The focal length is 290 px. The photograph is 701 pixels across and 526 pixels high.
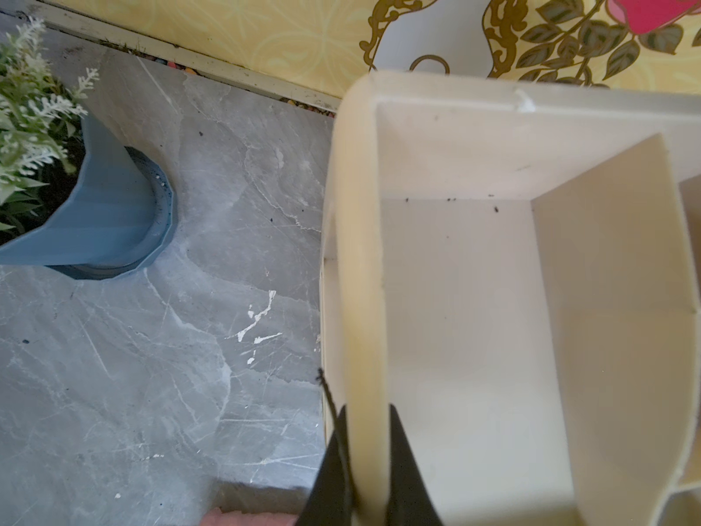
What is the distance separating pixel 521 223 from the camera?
0.17 metres

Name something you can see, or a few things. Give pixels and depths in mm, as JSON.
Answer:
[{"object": "potted plant", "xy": [90, 213], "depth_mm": 222}]

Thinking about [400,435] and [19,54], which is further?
[19,54]

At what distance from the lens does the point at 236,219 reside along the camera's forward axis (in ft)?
1.11

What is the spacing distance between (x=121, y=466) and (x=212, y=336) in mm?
133

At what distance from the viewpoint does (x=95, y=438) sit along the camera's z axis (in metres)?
0.29

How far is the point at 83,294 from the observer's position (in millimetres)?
309

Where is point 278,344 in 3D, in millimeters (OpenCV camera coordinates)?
(-77, 83, 326)

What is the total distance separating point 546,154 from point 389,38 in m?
0.26

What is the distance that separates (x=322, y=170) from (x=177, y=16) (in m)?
0.22

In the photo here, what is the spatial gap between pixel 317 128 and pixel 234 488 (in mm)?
379

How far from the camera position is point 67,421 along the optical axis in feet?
0.96

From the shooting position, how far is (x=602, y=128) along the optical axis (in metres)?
0.09

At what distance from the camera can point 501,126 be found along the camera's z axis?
0.298 ft

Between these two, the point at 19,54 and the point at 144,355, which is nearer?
the point at 19,54

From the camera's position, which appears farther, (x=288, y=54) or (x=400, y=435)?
(x=288, y=54)

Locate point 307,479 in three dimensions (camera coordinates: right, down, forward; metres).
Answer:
(-0.044, 0.209, 0.312)

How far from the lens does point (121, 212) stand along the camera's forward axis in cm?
25.6
